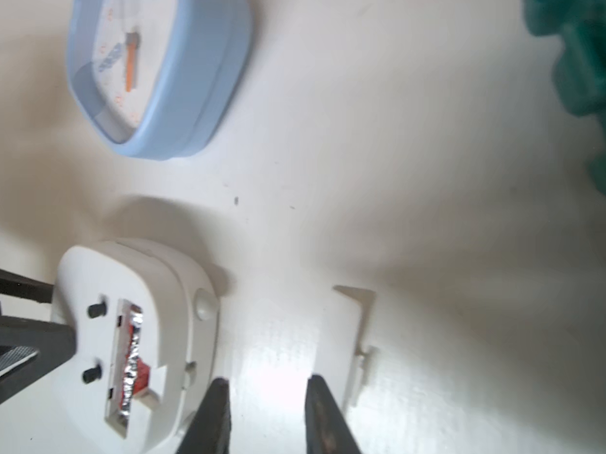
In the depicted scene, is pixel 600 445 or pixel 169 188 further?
pixel 169 188

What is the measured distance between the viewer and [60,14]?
217mm

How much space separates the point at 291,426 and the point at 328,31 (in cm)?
15.9

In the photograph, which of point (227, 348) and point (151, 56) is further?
point (227, 348)

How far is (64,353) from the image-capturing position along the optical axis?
0.154m

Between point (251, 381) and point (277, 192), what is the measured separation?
0.085 metres

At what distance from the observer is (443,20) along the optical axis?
118mm

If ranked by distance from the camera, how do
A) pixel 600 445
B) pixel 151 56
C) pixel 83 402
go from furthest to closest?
pixel 83 402
pixel 151 56
pixel 600 445

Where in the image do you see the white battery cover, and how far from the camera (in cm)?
(339, 343), 13.9 cm

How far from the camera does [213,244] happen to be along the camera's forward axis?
0.161 metres

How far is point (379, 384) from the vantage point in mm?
134

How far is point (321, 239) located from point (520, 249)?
0.066m

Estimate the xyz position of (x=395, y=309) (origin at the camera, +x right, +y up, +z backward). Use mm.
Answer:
(34, -29, -130)

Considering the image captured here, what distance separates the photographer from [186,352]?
0.147 meters

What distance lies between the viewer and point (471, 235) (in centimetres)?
11.9

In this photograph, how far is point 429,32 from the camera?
0.120 meters

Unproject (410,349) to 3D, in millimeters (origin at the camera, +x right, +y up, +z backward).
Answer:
(38, -42, -129)

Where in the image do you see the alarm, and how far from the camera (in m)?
[170,289], 0.143 m

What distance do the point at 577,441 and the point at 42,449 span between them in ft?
1.069
